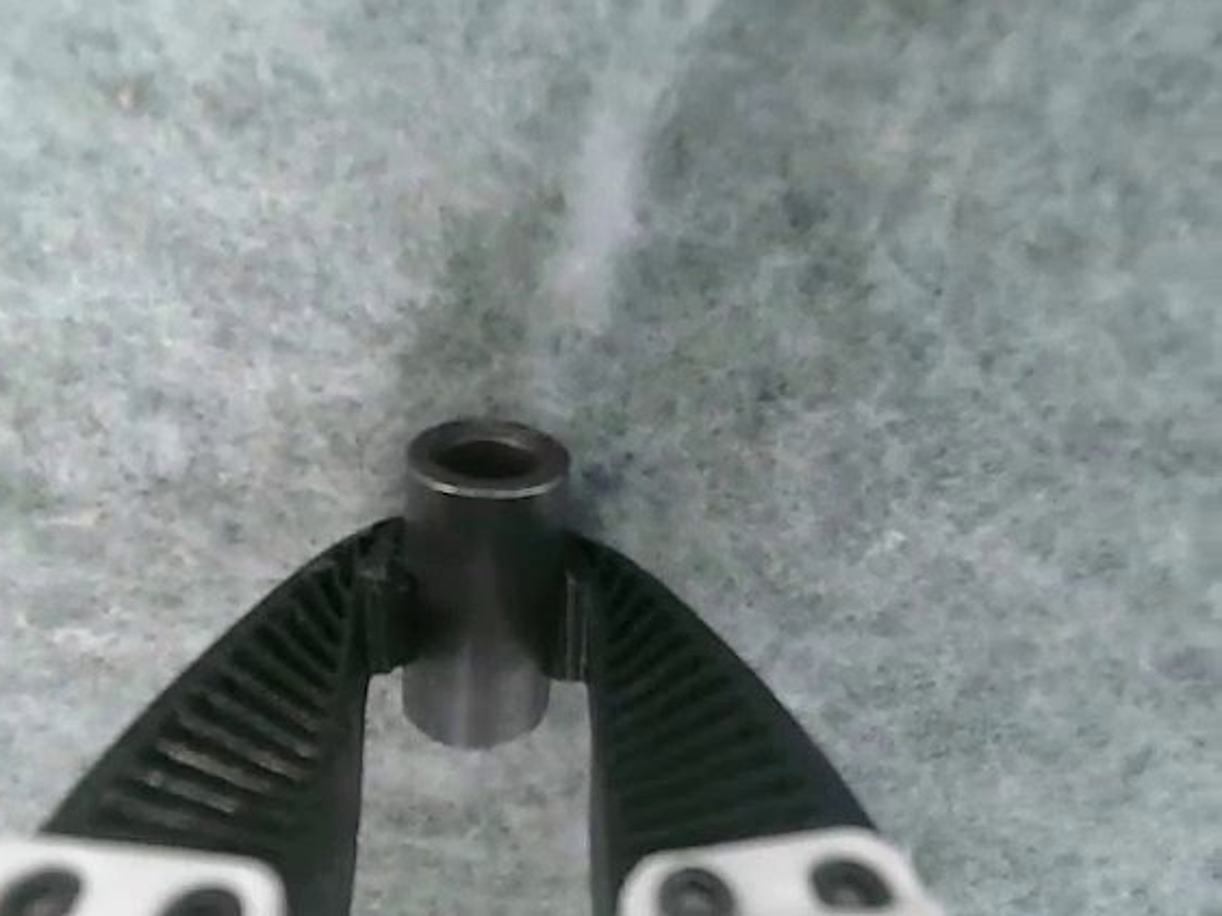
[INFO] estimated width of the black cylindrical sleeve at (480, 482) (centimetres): 1.7
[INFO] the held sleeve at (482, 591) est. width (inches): 0.7
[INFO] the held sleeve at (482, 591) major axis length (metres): 0.039
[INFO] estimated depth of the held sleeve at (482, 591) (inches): 4.3
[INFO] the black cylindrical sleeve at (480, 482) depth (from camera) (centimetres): 10.6
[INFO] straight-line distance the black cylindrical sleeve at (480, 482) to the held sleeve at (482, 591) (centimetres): 1.3
